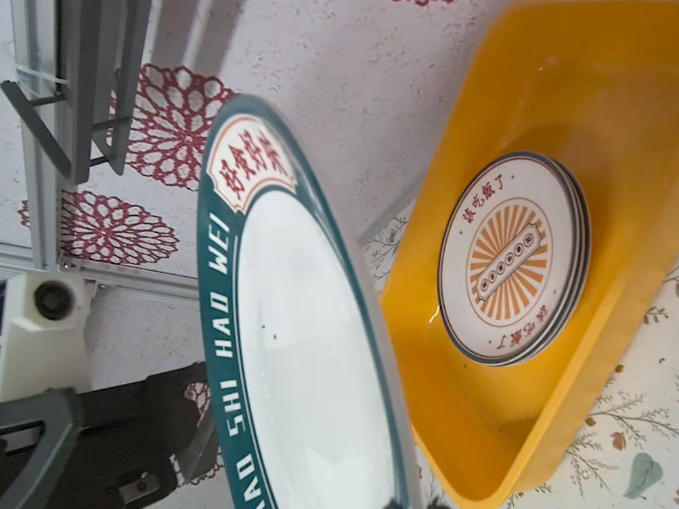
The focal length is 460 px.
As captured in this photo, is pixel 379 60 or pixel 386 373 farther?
pixel 379 60

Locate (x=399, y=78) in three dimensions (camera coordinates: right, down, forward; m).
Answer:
(0.072, -0.186, 0.518)

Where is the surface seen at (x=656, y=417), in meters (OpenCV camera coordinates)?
(0.210, 0.102, 0.265)

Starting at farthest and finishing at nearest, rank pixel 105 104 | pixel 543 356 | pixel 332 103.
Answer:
pixel 332 103, pixel 105 104, pixel 543 356

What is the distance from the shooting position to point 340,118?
1.877 feet

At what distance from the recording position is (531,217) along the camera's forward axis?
374mm

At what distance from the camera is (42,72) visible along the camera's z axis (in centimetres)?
48.9

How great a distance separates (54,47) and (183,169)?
218 mm

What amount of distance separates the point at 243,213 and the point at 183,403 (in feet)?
0.527

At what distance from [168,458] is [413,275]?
0.277 metres

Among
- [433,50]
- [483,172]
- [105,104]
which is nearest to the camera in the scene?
[105,104]

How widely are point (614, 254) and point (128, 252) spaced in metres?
0.774

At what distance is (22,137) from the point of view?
0.618 meters

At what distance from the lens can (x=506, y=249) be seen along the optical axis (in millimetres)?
395

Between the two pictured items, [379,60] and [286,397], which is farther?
[379,60]

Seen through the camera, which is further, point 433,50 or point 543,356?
point 433,50

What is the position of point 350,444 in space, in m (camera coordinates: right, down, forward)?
(0.005, 0.058, 0.146)

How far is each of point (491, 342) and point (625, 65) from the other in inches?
9.26

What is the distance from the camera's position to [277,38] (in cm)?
48.7

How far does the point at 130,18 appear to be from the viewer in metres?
0.355

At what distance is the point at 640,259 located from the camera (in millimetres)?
234

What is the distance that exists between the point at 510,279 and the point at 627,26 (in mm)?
198

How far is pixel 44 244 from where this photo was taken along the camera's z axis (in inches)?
30.49
